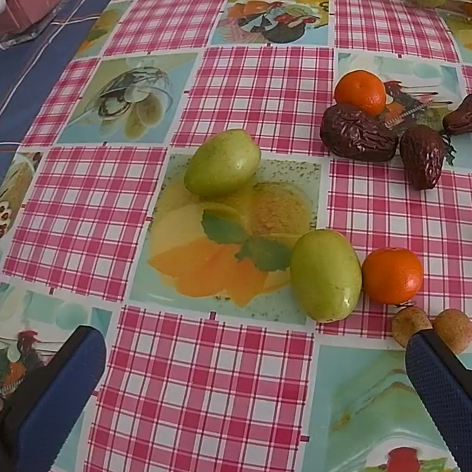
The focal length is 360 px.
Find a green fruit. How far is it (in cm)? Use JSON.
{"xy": [323, 266], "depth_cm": 18.4}
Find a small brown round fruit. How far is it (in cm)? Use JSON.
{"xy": [454, 327], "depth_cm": 17.3}
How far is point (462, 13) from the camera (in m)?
0.32
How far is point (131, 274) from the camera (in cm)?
22.9
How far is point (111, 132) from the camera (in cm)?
28.9
